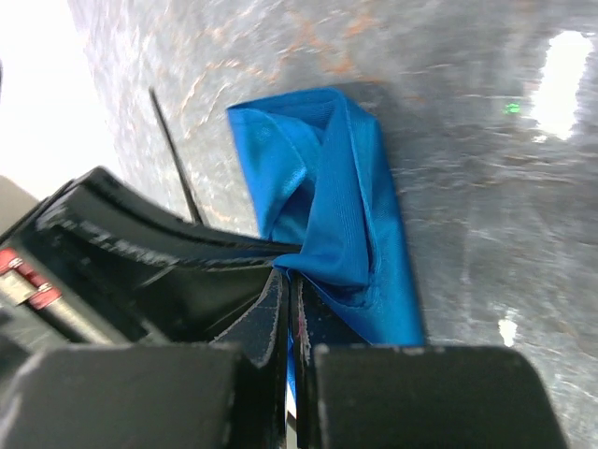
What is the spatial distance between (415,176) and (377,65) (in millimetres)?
42

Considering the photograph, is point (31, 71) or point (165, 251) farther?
point (31, 71)

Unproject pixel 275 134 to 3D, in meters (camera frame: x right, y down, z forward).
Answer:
(-0.011, -0.043, 0.174)

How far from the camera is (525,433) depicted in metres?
0.03

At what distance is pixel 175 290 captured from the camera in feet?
0.46

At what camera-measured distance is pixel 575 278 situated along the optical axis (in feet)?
0.34

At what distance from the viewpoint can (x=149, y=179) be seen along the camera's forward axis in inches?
17.40

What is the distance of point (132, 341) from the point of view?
0.12m

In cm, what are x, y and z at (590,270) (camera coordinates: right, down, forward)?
(8.1, 1.3, 10.0)

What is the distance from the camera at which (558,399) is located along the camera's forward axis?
0.102ft

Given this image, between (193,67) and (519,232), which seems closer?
(519,232)

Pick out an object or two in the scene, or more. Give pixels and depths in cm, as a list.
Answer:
- cloth [342,187]: 14.2 cm

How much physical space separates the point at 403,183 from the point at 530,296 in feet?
0.19

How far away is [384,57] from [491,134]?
4.6cm

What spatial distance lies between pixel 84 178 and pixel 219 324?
0.08 m

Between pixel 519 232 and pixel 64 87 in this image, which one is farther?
pixel 64 87

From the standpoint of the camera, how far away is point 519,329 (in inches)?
4.85

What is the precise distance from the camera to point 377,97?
136 millimetres
